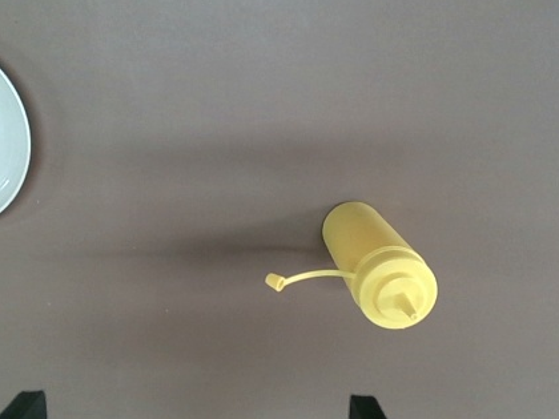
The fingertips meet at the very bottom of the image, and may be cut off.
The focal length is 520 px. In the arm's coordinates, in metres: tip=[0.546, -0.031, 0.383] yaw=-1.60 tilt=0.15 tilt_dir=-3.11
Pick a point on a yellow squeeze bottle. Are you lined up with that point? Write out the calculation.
Yellow squeeze bottle: pixel (387, 277)
Where the gripper would land: (217, 179)
Error right in the image: about 0.130 m
Error up in the image: about -0.046 m
Image right, in the arm's axes = (cos(yaw), sin(yaw)) = (cos(-1.60), sin(-1.60)) = (-0.029, -1.000)
Image up, in the arm's axes = (-sin(yaw), cos(yaw)) = (1.000, -0.029)
Move = error right * image right + error up * image up = 0.130 * (-0.029, -1.000) + (-0.046) * (1.000, -0.029) = (-0.050, -0.129) m
New position = tip + move = (0.546, -0.031) + (-0.050, -0.129) = (0.496, -0.160) m
Length of the move = sqrt((-0.050)^2 + (-0.129)^2) = 0.138 m
Lined up (within 0.02 m)? 0.138 >= 0.02, so no
